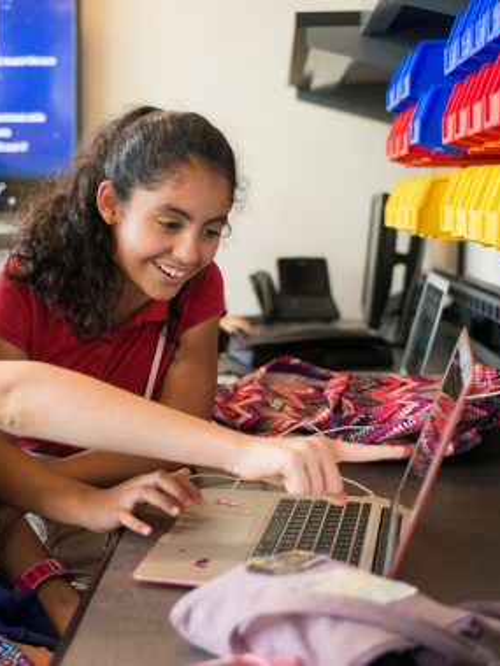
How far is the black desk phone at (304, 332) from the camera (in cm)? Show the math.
Edge pixels: (226, 349), (392, 349)
True size parallel to the image plane ≈ 37.0 cm
Size in the image = 392 - 226 = 166 px
Focal length ≈ 1120 px
Depth = focal length * true size / size in the image = 1120 * 37.0 / 166 = 249.6 cm
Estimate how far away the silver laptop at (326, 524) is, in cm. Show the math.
Edge pixels: (135, 580), (477, 374)
True size parallel to the image plane ≈ 39.2 cm
Size in the image = sqrt((477 - 135)^2 + (580 - 374)^2) = 399 px
Depth = focal length * true size / size in the image = 1120 * 39.2 / 399 = 110.0 cm
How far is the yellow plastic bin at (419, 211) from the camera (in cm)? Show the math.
Edge pixels: (394, 183), (454, 239)
True size parallel to the image plane ≈ 12.9 cm
Size in the image = sqrt((454 - 394)^2 + (239 - 183)^2) = 82 px
Depth = focal length * true size / size in the image = 1120 * 12.9 / 82 = 176.2 cm
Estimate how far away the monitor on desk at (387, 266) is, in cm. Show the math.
Edge pixels: (388, 193), (374, 330)
True size parallel to the image plane ≈ 34.2 cm
Size in the image = sqrt((388 - 374)^2 + (330 - 193)^2) = 138 px
Depth = focal length * true size / size in the image = 1120 * 34.2 / 138 = 277.6 cm
